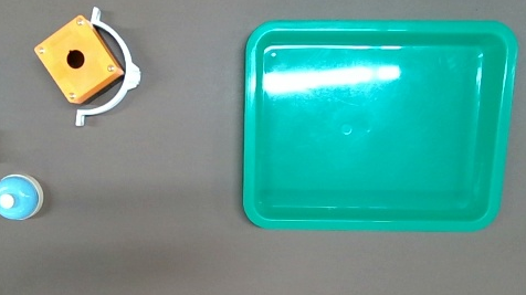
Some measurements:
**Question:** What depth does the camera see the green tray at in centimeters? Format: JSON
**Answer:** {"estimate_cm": 56.1}

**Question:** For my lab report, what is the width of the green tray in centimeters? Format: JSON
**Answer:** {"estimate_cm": 33.1}

